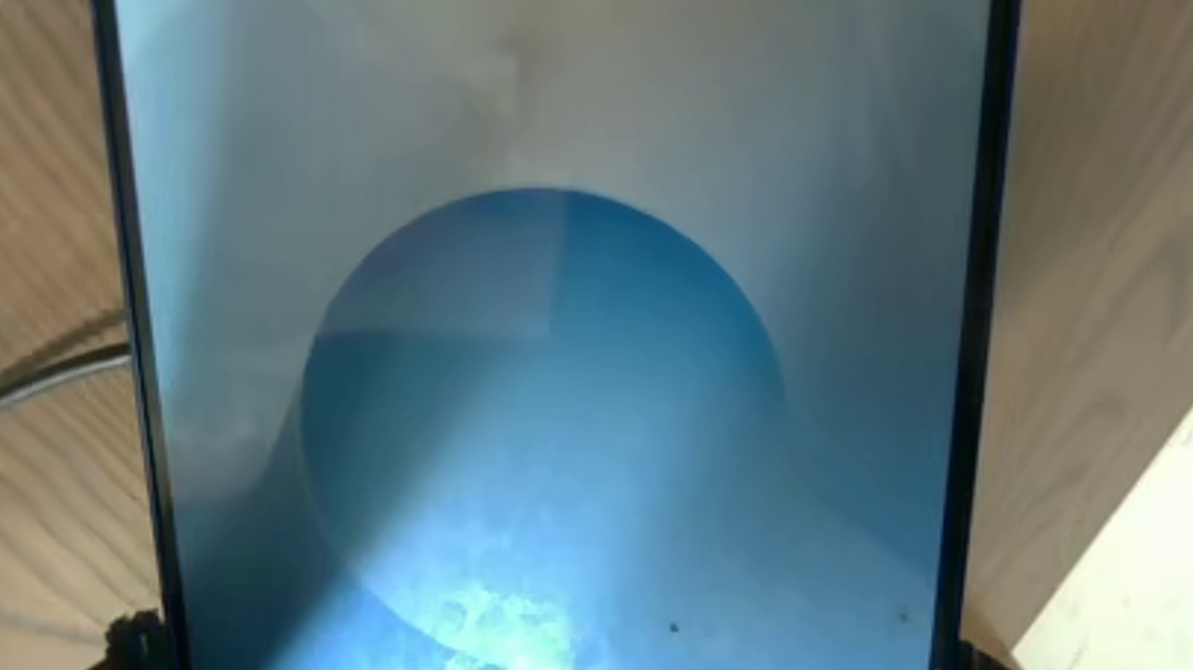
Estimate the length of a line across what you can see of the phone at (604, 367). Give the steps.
Actual size ≈ 7.0 cm
Endpoints: (136, 367), (982, 367)
Size in pixels = 982 - 136 = 846 px
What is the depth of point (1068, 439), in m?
0.525
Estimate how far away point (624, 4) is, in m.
0.069
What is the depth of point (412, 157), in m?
0.074
